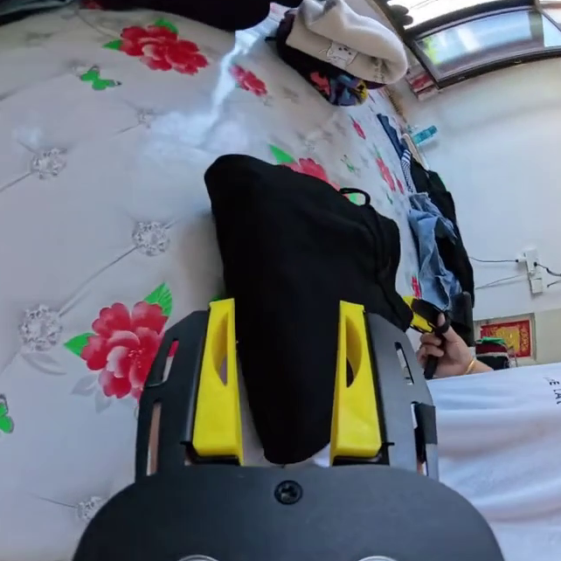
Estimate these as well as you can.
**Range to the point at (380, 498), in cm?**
About 3.8 cm from the camera.

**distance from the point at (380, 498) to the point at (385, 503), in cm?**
Best guess: 0.2 cm.

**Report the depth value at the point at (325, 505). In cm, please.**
The depth is 3.9 cm.

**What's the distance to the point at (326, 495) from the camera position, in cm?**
It's about 4.1 cm away.

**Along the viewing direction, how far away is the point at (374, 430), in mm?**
Its depth is about 61 mm.

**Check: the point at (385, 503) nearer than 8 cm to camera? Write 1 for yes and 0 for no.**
1

